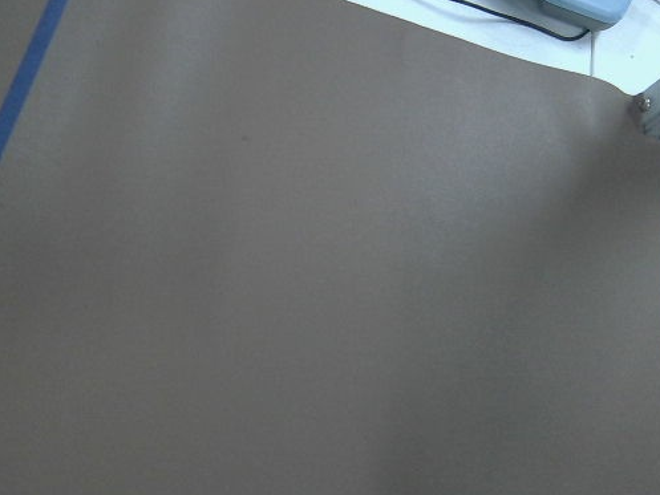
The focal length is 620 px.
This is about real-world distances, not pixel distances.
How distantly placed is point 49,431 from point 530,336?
0.825ft

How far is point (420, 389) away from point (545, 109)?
0.20 m

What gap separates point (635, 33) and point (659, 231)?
300mm

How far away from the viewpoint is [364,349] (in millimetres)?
320

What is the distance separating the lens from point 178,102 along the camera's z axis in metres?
0.34

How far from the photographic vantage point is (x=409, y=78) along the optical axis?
38.8 centimetres

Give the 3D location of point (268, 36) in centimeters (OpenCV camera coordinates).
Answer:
(-3.7, -12.7, 37.1)

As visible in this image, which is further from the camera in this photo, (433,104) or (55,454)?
(433,104)

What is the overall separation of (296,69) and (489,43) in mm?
266

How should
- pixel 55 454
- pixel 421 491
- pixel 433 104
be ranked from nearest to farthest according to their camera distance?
pixel 55 454 < pixel 421 491 < pixel 433 104

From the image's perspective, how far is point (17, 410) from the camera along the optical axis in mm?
267

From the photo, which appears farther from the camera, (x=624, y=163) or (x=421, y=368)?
(x=624, y=163)

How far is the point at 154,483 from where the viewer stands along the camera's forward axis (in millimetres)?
272

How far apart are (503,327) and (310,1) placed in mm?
229

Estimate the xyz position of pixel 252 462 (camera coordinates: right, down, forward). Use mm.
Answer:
(-36, 101, 287)

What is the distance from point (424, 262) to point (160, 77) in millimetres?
180

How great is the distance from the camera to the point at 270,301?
316 millimetres

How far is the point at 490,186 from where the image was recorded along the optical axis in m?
0.38

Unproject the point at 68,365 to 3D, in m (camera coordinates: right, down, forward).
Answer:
(-0.121, 0.055, 0.279)

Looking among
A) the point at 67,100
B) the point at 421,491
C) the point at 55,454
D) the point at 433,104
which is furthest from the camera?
the point at 433,104

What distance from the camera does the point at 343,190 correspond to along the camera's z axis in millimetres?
349

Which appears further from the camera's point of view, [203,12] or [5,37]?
[203,12]

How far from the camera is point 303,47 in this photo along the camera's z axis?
375 mm
